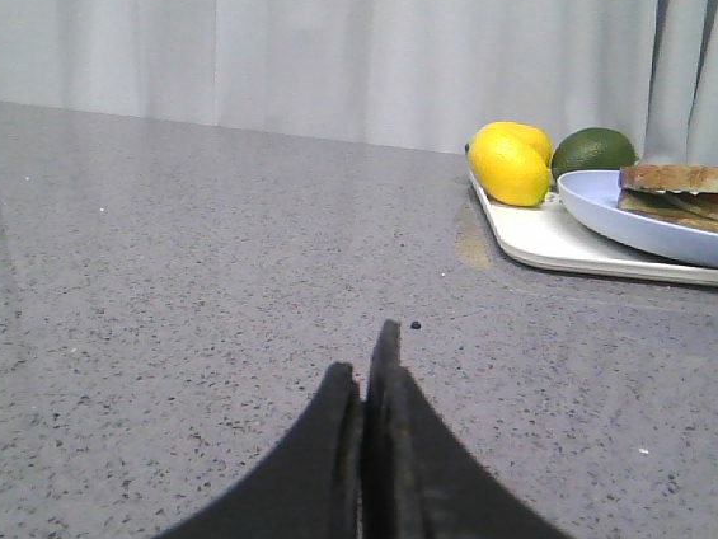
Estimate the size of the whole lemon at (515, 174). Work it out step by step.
Actual span ≈ 8.4 cm
Edges: (473, 139), (543, 197)
Span in pixels = √((543 − 473)² + (197 − 139)²) = 91 px
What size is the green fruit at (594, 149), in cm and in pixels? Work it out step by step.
Actual span ≈ 7.4 cm
Edges: (553, 157), (631, 143)
Span in pixels = √((631 − 553)² + (157 − 143)²) = 79 px
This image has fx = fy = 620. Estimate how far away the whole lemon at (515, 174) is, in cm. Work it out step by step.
Depth = focal length × actual span / span in pixels = 620 × 8.4 / 91 = 57.2 cm
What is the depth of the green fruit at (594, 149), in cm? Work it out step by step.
Depth = focal length × actual span / span in pixels = 620 × 7.4 / 79 = 58.1 cm
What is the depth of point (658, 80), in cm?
73.2
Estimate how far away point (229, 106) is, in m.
0.753
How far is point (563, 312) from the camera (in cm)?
37.1
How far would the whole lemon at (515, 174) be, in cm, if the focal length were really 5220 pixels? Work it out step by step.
Depth = focal length × actual span / span in pixels = 5220 × 8.4 / 91 = 481.8 cm
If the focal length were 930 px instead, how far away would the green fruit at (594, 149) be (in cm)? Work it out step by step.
Depth = focal length × actual span / span in pixels = 930 × 7.4 / 79 = 87.1 cm
